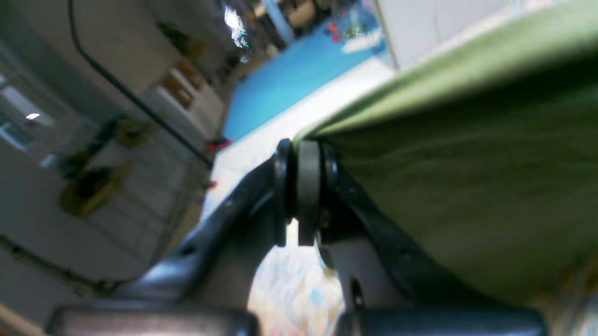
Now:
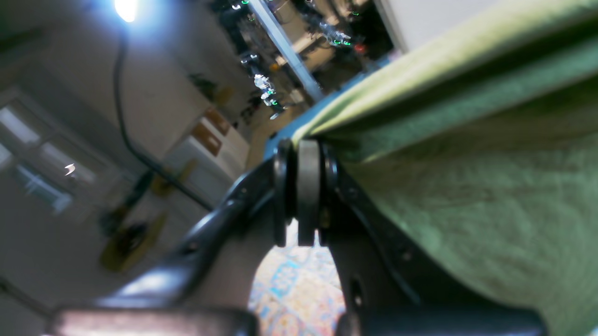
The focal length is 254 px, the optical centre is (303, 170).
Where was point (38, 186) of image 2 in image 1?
out of view
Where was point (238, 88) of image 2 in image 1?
[211, 44]
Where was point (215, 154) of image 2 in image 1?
[186, 108]
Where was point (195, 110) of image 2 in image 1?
[164, 60]
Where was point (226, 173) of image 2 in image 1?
[197, 127]
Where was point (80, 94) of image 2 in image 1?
[33, 26]
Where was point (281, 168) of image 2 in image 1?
on the gripper
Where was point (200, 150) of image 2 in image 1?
[170, 102]
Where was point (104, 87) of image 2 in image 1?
[61, 22]
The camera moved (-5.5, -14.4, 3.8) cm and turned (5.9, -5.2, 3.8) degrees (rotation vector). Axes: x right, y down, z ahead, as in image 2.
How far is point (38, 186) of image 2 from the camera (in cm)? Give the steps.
In image 1: out of view, so can't triangulate
Depth by eye ~ 240.9 cm
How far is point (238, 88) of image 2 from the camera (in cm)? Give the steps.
In image 1: (211, 44)
Lens distortion: small
Corrected for the turn = (211, 44) rotated by (-5.9, 5.2, -3.8) degrees = (233, 83)
Shift in x = 233 - 238 = -5 px, too small to triangulate
Depth by eye ~ 419.7 cm
